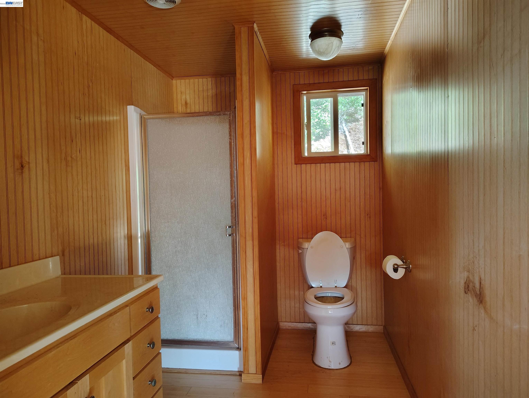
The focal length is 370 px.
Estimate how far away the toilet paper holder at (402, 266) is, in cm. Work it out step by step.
Opposite edges: (393, 265), (411, 265)
True size ≈ 11.1 cm
Apparent size = 411 − 393 = 18 px
Depth = focal length × true size / apparent size = 370 × 11.1 / 18 = 228.2 cm
